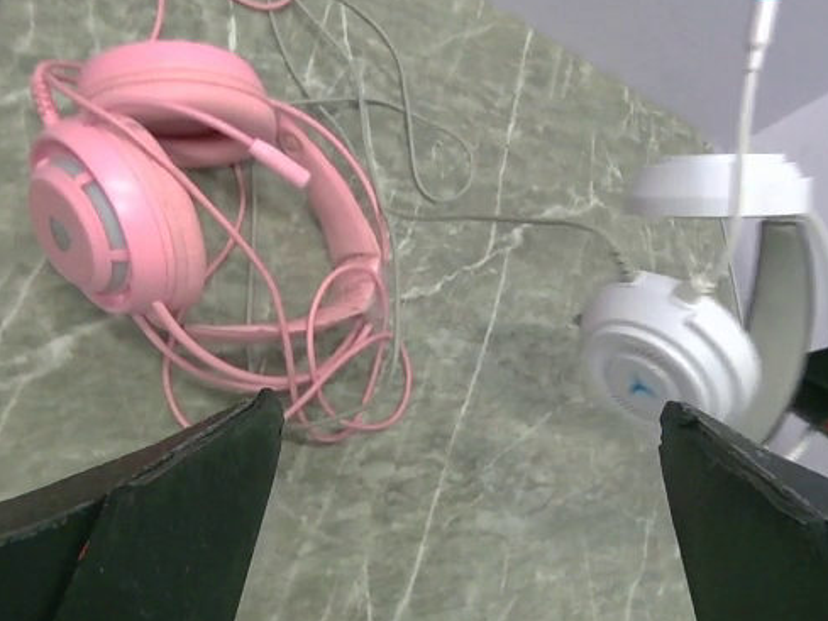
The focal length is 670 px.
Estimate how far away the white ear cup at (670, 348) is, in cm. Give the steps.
True span ≈ 8.5 cm
Opposite edges: (579, 348), (754, 348)
Span in pixels = 754 - 579 = 175 px
Depth = focal length · true span / span in pixels = 670 · 8.5 / 175 = 32.5 cm
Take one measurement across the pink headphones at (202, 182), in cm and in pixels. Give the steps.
True span ≈ 19.8 cm
Opposite edges: (179, 41), (236, 390)
Span in pixels = √((236 - 179)² + (390 - 41)²) = 354 px
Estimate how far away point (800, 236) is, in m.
0.420
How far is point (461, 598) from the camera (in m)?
0.472
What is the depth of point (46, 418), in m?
0.346
